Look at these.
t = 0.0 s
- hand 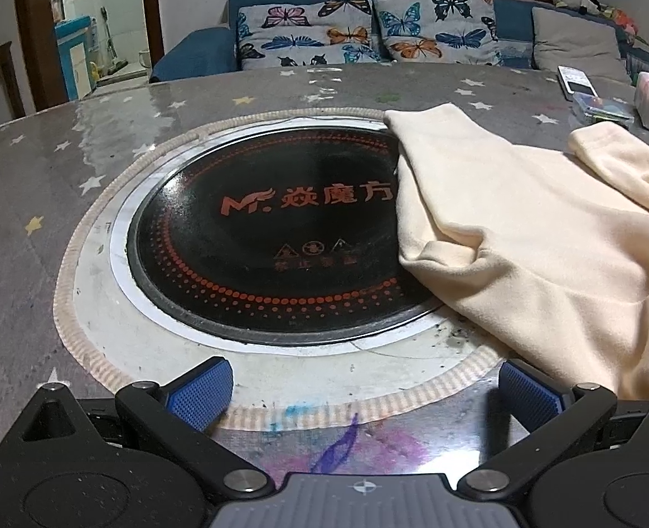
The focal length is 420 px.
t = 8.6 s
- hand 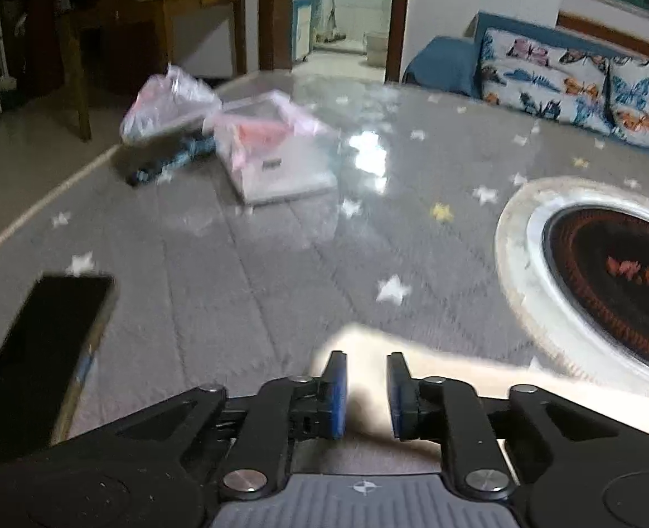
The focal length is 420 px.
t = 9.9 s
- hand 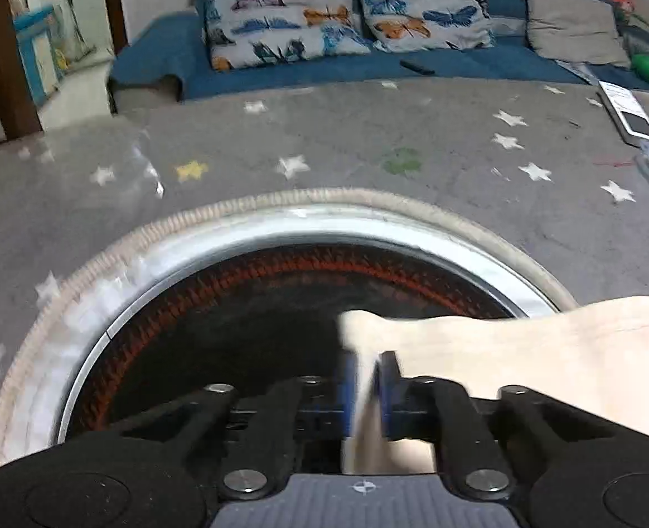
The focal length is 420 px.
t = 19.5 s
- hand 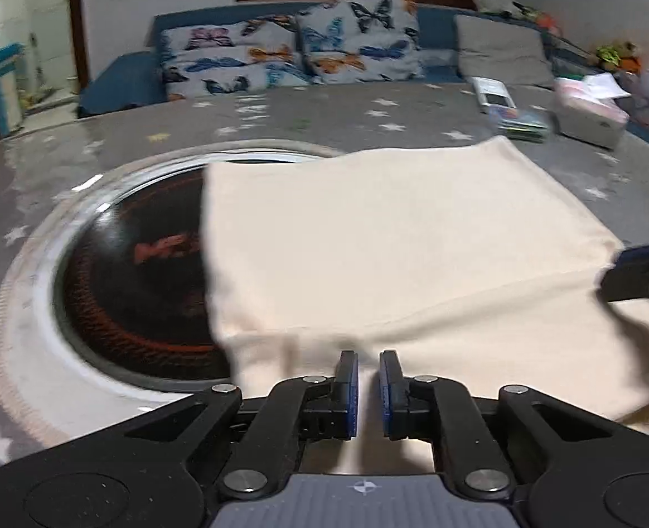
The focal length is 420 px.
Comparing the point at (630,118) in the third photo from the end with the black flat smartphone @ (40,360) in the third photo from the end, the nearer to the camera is the black flat smartphone @ (40,360) in the third photo from the end.
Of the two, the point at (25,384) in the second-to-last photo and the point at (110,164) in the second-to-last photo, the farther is the point at (110,164) in the second-to-last photo.
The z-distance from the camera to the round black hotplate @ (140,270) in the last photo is 25 centimeters.
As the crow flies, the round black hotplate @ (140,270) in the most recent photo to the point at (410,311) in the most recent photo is 17 centimeters.
